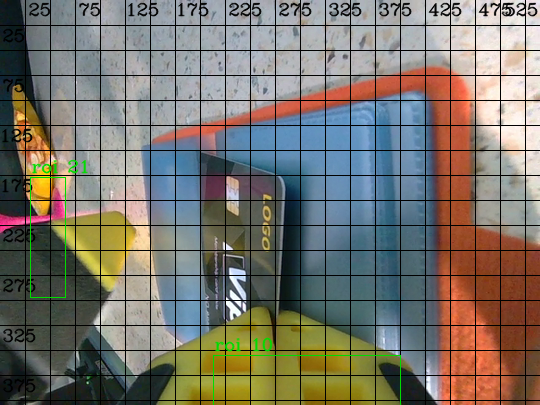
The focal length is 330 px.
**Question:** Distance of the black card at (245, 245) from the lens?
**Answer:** About 9.9 cm.

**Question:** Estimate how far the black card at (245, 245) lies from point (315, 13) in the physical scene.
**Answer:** About 6.6 cm.

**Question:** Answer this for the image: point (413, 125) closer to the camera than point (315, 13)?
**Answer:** Yes.

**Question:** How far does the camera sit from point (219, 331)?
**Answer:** About 7.7 cm.

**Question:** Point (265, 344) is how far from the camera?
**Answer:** About 7.1 cm.

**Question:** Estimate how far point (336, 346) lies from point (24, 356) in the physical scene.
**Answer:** About 11.0 cm.

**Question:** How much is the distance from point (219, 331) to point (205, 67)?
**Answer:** About 9.7 cm.

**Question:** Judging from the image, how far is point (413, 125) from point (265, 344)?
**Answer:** About 5.4 cm.

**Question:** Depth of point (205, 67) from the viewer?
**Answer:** About 12.6 cm.

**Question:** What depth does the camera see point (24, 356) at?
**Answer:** About 11.3 cm.

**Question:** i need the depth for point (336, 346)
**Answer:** About 7.1 cm.

